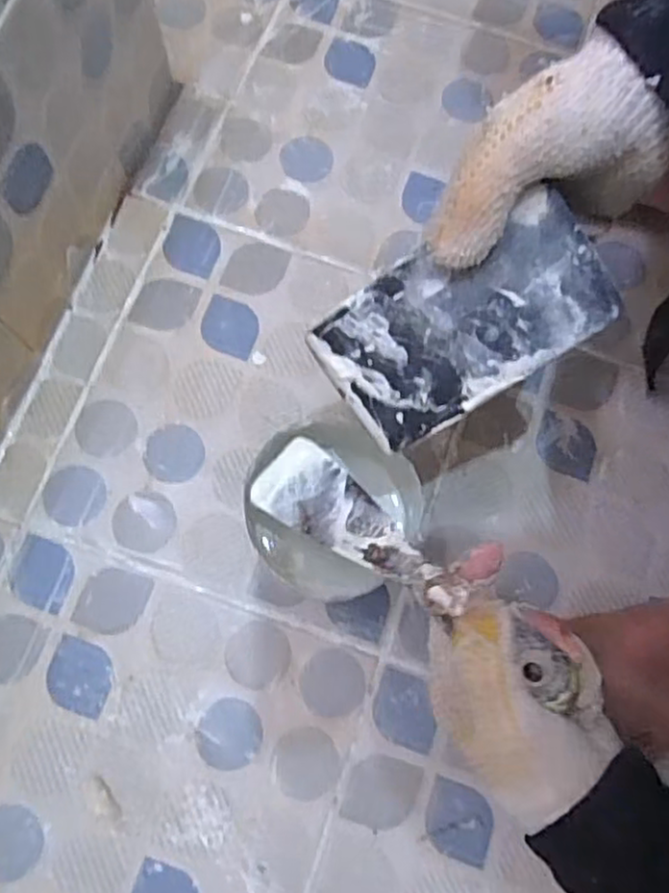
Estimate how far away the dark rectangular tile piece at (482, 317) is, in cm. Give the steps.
Endpoints: (339, 395), (589, 238)
Physical size ≈ 13.9 cm
Size in the image = √((589 - 339)² + (395 - 238)²) = 295 px
Focal length ≈ 690 px
Distance from the camera = focal length × physical size / size in the image = 690 × 13.9 / 295 = 32.5 cm
